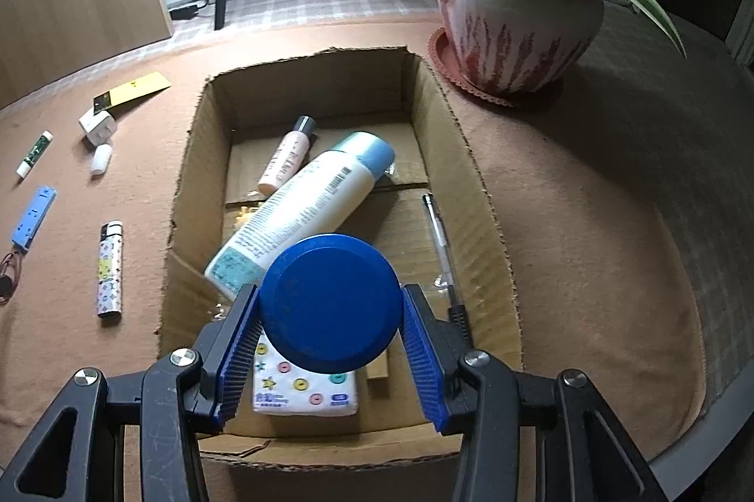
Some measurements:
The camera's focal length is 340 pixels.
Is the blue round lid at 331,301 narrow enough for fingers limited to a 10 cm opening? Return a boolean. True
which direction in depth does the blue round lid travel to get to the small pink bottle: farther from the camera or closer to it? Farther.
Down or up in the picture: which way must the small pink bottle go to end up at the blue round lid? Down.
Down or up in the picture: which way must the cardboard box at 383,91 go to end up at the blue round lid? Down.
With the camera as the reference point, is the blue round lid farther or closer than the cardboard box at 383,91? Closer.
